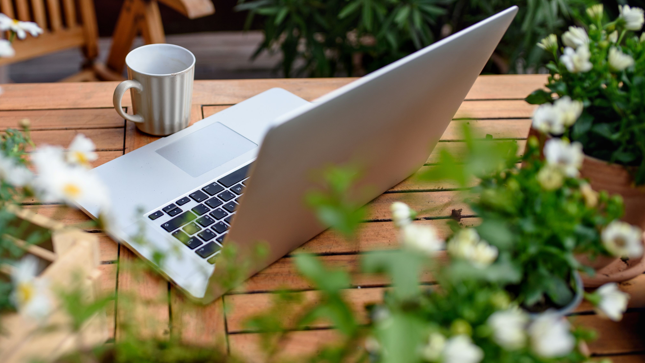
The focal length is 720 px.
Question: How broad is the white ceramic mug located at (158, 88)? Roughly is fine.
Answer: 89 millimeters

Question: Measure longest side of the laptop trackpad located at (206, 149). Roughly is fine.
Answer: 105 millimeters

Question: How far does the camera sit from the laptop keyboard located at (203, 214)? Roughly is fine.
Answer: 753 millimeters

